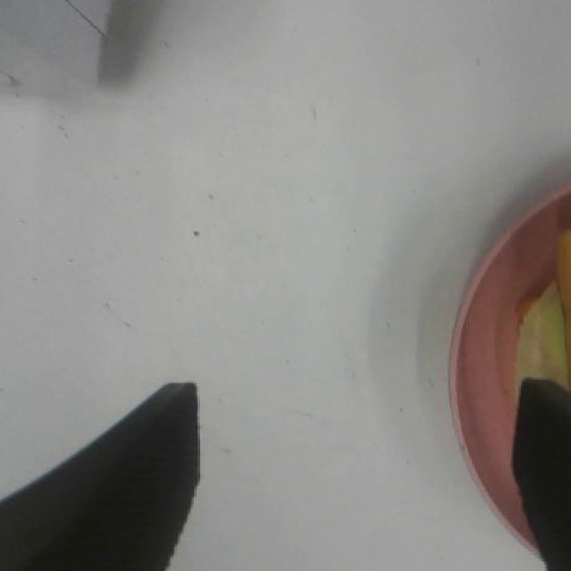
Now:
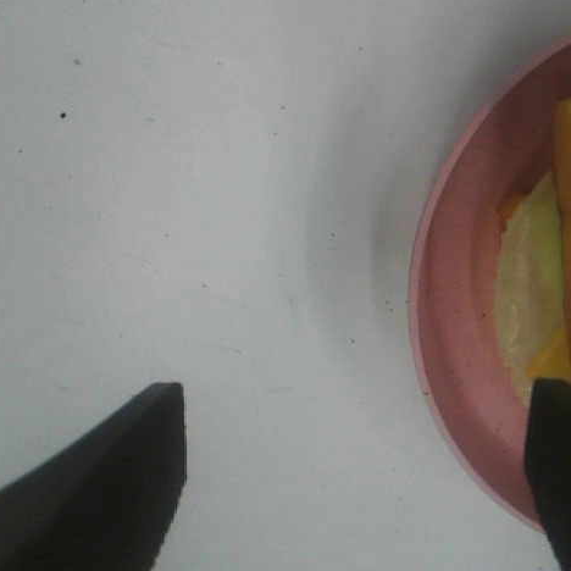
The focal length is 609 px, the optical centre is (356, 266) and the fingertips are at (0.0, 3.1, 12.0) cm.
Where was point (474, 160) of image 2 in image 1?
[498, 271]
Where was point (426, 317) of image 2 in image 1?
[461, 390]
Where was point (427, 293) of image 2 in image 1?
[462, 372]
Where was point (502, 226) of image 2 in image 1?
[520, 320]
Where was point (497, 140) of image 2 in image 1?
[515, 258]
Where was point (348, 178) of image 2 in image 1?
[401, 284]
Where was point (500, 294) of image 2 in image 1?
[519, 372]
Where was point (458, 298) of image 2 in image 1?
[486, 377]
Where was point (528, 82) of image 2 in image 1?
[537, 218]
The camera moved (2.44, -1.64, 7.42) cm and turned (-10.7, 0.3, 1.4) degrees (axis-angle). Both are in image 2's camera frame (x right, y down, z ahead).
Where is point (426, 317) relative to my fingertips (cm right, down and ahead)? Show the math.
Same point in image 1: (461, 390)
Lens distortion: small
Without the rotation = (461, 390) rotated by (10.7, -0.3, -1.4) degrees = (457, 272)
Disparity in y = 272 - 317 = -45 px
Pixels from centre = 272 - 266 = 6 px
Depth = (focal length * move down - pixels from centre * move ahead) / disparity = (609 * (-1.64) - 6 * 7.42) / (-45) = (-998.76 - 44.52) / (-45) = -1043.28 / (-45) = 23.2 cm
Right of the camera = (x - centre x) * depth / focal length = (426 - 356) * 23.2 / 609 = 2.7 cm
Down from the camera = (y - centre y) * depth / focal length = (317 - 266) * 23.2 / 609 = 1.9 cm
Offset = (right, down, depth) - fingertips = (2.7, 1.9, 23.2) - (0.0, 3.1, 12.0) = (2.7, -1.2, 11.2) cm
Between the fingers? no
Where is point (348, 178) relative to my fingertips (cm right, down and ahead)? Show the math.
Same point in image 1: (401, 284)
Lens distortion: small
Without the rotation = (401, 284) rotated by (10.7, -0.3, -1.4) degrees = (397, 168)
Disparity in x = 397 - 348 = 49 px
Pixels from centre = 397 - 356 = 41 px
Depth = (focal length * move right - pixels from centre * move ahead) / disparity = (609 * 2.44 - 41 * 7.42) / 49 = (1485.96 - 304.22) / 49 = 1181.74 / 49 = 24.1 cm
Right of the camera = (x - centre x) * depth / focal length = (348 - 356) * 24.1 / 609 = -0.3 cm
Down from the camera = (y - centre y) * depth / focal length = (178 - 266) * 24.1 / 609 = -3.5 cm
Offset = (right, down, depth) - fingertips = (-0.3, -3.5, 24.1) - (0.0, 3.1, 12.0) = (-0.3, -6.6, 12.1) cm
Between the fingers? no
